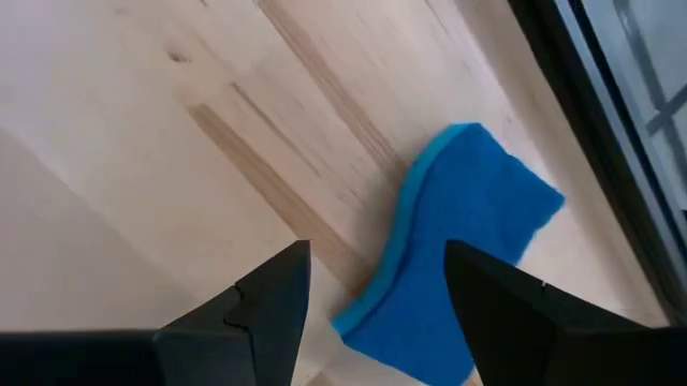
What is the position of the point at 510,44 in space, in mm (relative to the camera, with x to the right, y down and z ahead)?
(73, -67, 156)

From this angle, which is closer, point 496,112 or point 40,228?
point 40,228

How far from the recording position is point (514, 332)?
70 millimetres

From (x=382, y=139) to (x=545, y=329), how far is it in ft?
0.312

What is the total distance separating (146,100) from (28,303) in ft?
0.241

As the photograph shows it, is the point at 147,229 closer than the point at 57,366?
No

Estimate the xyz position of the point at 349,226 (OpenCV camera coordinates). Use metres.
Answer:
(0.000, 0.014, 0.141)

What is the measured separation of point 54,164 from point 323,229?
0.294 feet

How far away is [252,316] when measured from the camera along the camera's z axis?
6.1cm

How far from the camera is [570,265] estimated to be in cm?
18.8

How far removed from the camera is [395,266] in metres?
0.135

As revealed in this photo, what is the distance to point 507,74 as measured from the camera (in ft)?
0.517

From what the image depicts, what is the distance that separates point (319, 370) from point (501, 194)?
0.347 feet

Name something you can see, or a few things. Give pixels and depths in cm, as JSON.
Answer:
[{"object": "blue sponge", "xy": [464, 204], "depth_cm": 13.9}]

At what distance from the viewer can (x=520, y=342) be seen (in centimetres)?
6.8

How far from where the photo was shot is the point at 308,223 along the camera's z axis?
135mm

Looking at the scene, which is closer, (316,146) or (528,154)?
(316,146)

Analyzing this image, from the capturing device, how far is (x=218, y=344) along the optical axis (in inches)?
1.83
